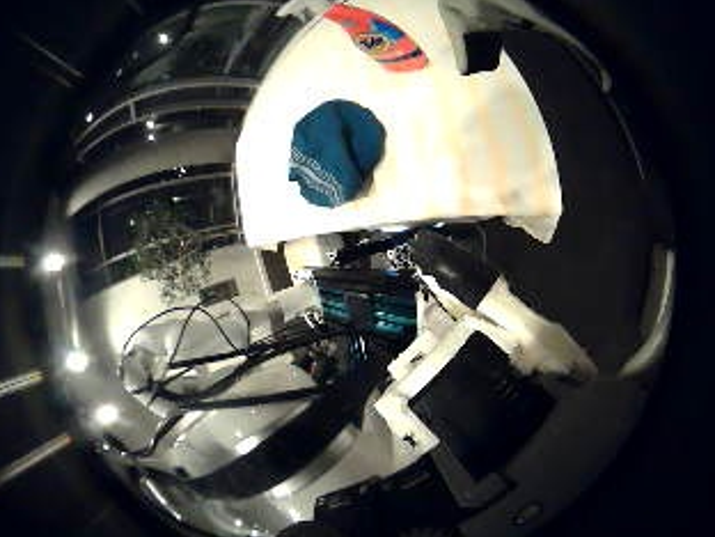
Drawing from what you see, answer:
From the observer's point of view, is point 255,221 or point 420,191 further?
point 255,221

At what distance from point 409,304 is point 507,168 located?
306 millimetres

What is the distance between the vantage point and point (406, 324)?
0.360 metres

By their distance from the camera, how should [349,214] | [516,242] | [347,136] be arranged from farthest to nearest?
1. [516,242]
2. [349,214]
3. [347,136]

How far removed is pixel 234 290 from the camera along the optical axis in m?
2.810

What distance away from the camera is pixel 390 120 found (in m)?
0.301

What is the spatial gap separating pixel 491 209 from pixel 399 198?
0.594 ft

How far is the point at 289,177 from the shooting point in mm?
411

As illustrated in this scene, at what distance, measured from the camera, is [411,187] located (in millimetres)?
324

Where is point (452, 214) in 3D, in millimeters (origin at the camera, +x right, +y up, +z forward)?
(173, 98, 287)

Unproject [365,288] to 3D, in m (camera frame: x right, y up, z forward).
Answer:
(0.019, -0.046, 0.411)

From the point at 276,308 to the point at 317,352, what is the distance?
8.97 inches

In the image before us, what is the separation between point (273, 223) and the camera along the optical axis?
2.585 feet

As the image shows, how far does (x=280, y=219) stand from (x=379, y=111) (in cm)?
58.5

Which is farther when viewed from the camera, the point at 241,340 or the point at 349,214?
the point at 349,214

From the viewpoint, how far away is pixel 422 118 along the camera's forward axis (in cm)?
25.8

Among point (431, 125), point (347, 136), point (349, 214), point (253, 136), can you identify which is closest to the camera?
point (431, 125)

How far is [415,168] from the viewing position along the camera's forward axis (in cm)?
30.6

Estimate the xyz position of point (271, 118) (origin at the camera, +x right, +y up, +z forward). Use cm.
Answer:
(-41.0, 71.2, 60.9)

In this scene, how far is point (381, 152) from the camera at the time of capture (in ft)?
1.096

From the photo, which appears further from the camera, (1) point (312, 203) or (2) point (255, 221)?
(2) point (255, 221)

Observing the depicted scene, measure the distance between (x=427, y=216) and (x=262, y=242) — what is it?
37.73 inches

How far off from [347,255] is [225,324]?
386mm
